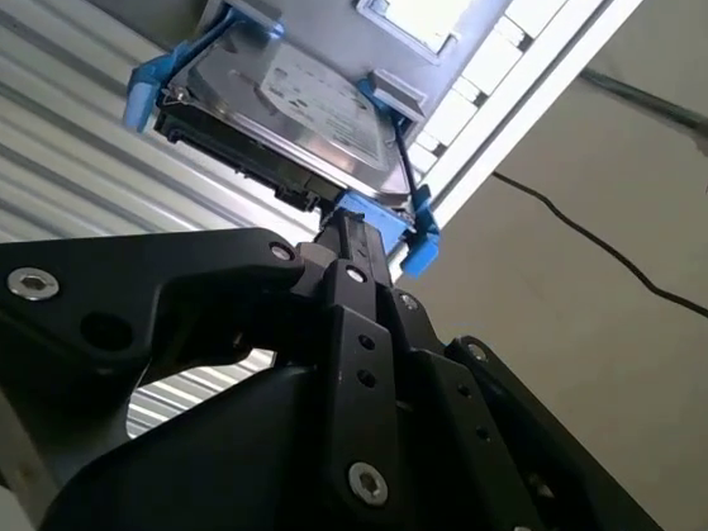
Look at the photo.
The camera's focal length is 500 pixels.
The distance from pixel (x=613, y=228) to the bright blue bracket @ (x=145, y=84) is one hundred thirty-eight centimetres.
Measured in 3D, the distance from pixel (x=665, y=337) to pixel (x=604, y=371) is twenty centimetres.
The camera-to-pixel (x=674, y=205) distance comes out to one hundred twenty-eight centimetres.
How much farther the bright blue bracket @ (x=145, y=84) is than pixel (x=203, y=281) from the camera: five centimetres.
